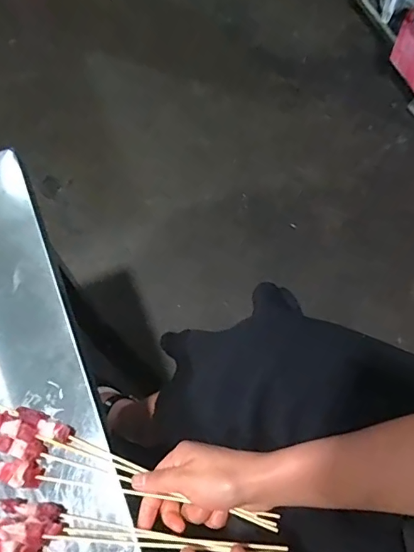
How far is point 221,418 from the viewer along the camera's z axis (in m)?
0.42

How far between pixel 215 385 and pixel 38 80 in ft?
4.08

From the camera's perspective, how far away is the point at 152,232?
110.0 cm

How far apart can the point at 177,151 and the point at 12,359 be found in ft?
3.04

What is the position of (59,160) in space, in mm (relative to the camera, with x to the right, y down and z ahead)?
(-415, -323, 1312)

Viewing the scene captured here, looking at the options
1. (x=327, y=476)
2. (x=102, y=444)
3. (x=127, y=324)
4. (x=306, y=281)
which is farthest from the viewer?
(x=306, y=281)

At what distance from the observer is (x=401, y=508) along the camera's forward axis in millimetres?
334

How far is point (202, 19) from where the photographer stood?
1.54 metres

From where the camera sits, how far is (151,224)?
3.613 feet

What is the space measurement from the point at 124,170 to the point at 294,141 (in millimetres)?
478

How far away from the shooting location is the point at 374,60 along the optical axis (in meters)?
1.30

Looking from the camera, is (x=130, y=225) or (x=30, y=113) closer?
(x=130, y=225)

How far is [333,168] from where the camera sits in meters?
1.21

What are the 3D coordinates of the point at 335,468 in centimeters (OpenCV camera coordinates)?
(9.6, 14.4, 33.5)

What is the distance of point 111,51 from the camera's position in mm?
1651

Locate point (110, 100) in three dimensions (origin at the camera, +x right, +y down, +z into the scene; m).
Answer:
(-0.262, -0.469, 1.270)

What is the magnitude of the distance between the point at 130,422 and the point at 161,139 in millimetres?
825

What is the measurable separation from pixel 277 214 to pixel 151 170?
1.215ft

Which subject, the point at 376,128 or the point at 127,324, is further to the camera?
the point at 376,128

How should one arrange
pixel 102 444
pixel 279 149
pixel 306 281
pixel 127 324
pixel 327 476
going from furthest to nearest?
pixel 279 149
pixel 306 281
pixel 127 324
pixel 102 444
pixel 327 476

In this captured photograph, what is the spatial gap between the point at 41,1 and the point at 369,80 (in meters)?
1.10

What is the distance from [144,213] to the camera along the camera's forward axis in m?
1.11

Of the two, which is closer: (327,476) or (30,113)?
(327,476)
